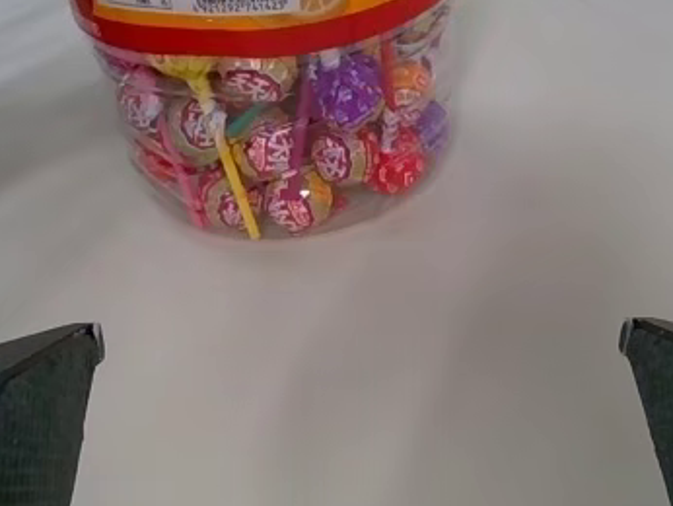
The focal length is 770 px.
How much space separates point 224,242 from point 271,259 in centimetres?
2.0

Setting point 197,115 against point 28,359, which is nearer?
point 28,359

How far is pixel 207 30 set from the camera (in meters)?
0.212

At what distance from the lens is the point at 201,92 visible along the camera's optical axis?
9.02 inches

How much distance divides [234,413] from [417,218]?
0.329 feet

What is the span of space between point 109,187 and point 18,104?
0.285ft

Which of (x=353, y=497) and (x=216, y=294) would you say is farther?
(x=216, y=294)

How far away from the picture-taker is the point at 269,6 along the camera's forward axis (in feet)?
0.680

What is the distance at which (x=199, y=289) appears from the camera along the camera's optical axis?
25.4cm

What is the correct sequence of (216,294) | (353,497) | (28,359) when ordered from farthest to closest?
(216,294), (353,497), (28,359)

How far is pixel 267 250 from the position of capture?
0.870 feet

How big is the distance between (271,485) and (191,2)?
127 millimetres

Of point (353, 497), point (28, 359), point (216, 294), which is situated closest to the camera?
point (28, 359)

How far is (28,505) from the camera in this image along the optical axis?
2.91 inches

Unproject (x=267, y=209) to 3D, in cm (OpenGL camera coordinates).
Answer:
(-2.3, 1.4, -25.4)

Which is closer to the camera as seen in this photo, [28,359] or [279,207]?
[28,359]

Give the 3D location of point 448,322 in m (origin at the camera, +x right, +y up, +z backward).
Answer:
(0.033, -0.021, -0.230)

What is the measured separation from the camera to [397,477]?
0.600 feet

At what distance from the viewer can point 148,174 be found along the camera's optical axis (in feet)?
0.892

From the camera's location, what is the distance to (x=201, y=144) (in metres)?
0.243

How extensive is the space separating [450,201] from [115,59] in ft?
0.399

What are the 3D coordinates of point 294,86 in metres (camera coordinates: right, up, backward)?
(-0.012, 0.048, -0.226)

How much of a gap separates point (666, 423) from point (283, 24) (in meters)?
0.155
